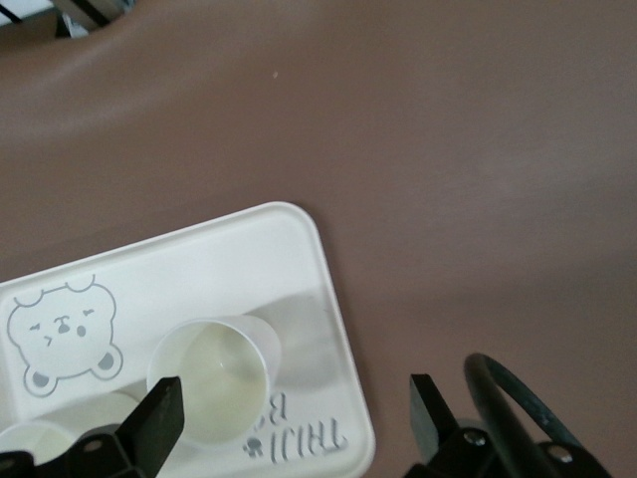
Estimate the distance between the camera and point column 99, row 359. I need it in inches. Answer: 12.8 inches.
Please give distance of point column 344, row 50 from point column 290, row 450. I need it in inches. Answer: 12.9 inches.
Point column 99, row 359 to point column 593, row 211, how far, in inches? Answer: 16.4 inches.
Point column 40, row 207 is how far from the camera, in inches? Answer: 13.4 inches.
the depth at point column 593, row 211, in inches? Answer: 11.4 inches.
Camera-to-point column 290, row 450 range, in inches? Answer: 12.0 inches.
